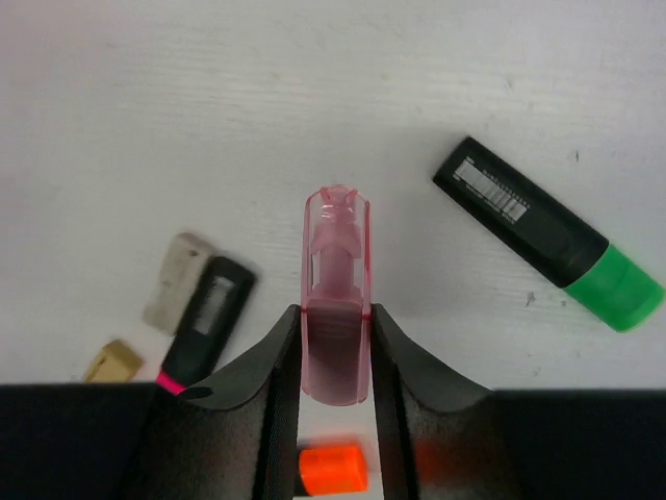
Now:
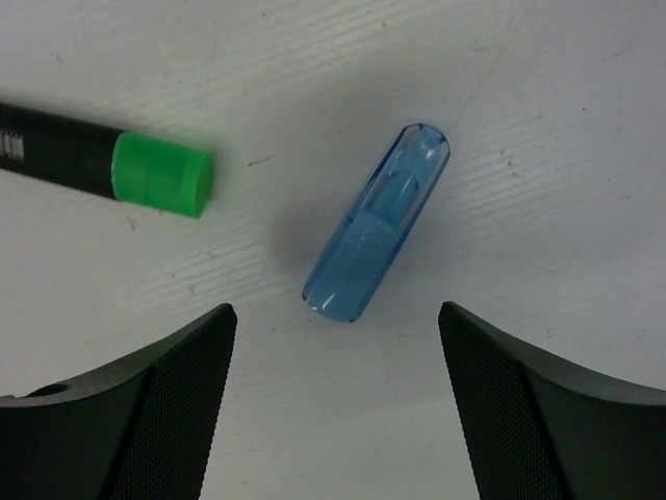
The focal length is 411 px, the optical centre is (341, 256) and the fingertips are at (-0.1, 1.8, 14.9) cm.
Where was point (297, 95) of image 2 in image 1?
out of view
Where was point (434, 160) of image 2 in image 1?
out of view
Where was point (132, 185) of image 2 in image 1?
[593, 289]
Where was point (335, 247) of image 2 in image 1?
out of view
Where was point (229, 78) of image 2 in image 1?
out of view
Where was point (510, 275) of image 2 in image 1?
out of view
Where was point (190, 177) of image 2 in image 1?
[646, 308]
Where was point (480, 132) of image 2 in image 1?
out of view
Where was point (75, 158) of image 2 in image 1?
[562, 246]
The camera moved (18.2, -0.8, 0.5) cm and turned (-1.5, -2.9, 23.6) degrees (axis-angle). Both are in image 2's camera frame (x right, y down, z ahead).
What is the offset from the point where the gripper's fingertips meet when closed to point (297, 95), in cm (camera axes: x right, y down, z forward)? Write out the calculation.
Match in image 1: out of view, so can't triangulate
Depth by eye ≈ 15.0 cm
Right of the camera = (x − centre x) × depth ÷ focal length = (297 − 341) × 15.0 ÷ 411 = -1.6 cm
Down from the camera = (y − centre y) × depth ÷ focal length = (95 − 256) × 15.0 ÷ 411 = -5.9 cm
Offset = (right, down, depth) − fingertips = (-1.6, -5.9, 15.0) − (-0.1, 1.8, 14.9) = (-1.5, -7.7, 0.1) cm
Between the fingers? no
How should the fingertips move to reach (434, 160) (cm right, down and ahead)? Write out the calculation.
Match in image 1: out of view, so can't triangulate
Depth by eye ≈ 14.5 cm
Right of the camera = (x − centre x) × depth ÷ focal length = (434 − 341) × 14.5 ÷ 411 = 3.3 cm
Down from the camera = (y − centre y) × depth ÷ focal length = (160 − 256) × 14.5 ÷ 411 = -3.4 cm
Offset = (right, down, depth) − fingertips = (3.3, -3.4, 14.5) − (-0.1, 1.8, 14.9) = (3.4, -5.2, -0.4) cm
Between the fingers? no
